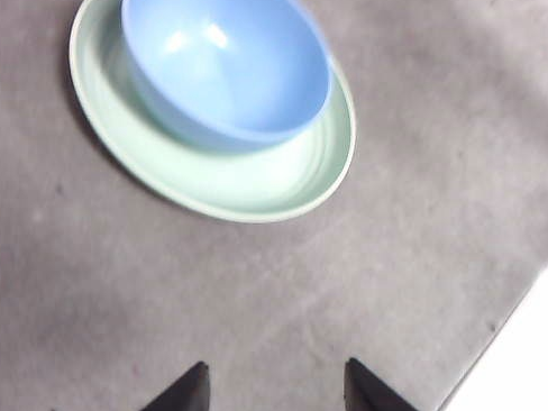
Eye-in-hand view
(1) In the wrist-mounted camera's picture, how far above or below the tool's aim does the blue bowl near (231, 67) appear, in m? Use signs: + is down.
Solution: -0.067
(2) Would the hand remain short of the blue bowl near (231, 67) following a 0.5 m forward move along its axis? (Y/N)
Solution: N
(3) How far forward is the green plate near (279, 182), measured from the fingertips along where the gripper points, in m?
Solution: 0.261
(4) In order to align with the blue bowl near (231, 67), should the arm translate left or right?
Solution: left
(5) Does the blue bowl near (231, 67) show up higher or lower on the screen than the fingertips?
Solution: higher
